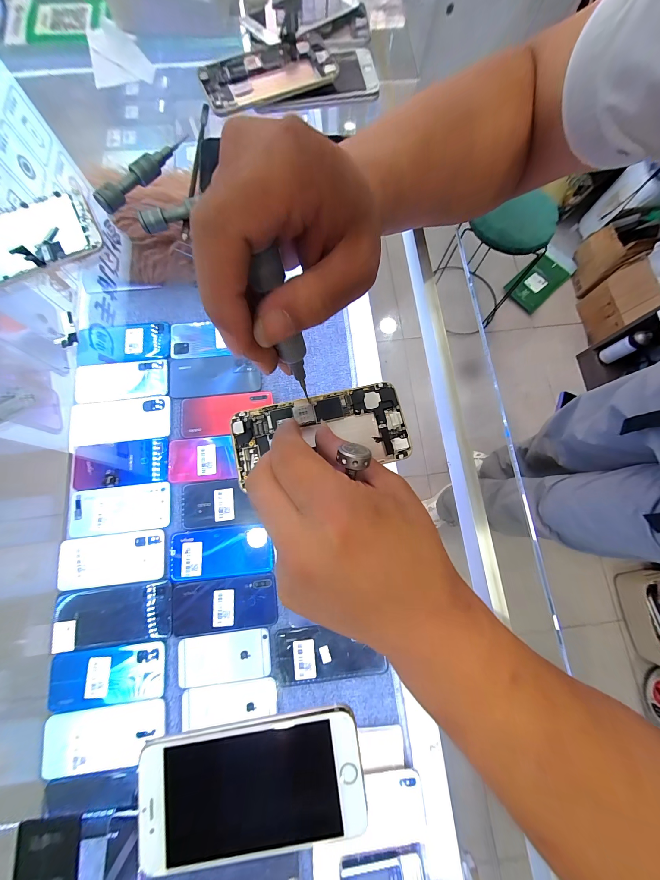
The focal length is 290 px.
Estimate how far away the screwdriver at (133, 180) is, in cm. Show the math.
Edges: (100, 207), (184, 138)
Real size parallel to the image plane ≈ 10.3 cm
Size in pixels = √((184 - 100)² + (207 - 138)²) = 109 px
Depth = focal length · real size / size in pixels = 290 · 10.3 / 109 = 27.4 cm
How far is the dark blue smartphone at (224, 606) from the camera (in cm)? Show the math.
Edges: (171, 612), (277, 602)
Real size parallel to the image plane ≈ 16.6 cm
Size in pixels = √((277 - 171)² + (612 - 602)²) = 106 px
Depth = focal length · real size / size in pixels = 290 · 16.6 / 106 = 45.4 cm
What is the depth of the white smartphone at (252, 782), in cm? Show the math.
Edges: (137, 818), (363, 774)
Real size parallel to the image plane ≈ 14.1 cm
Size in pixels = √((363 - 137)² + (818 - 774)²) = 230 px
Depth = focal length · real size / size in pixels = 290 · 14.1 / 230 = 17.8 cm
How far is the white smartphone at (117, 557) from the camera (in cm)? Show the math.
Edges: (58, 567), (165, 553)
Real size parallel to the image plane ≈ 17.2 cm
Size in pixels = √((165 - 58)² + (567 - 553)²) = 108 px
Depth = focal length · real size / size in pixels = 290 · 17.2 / 108 = 46.2 cm
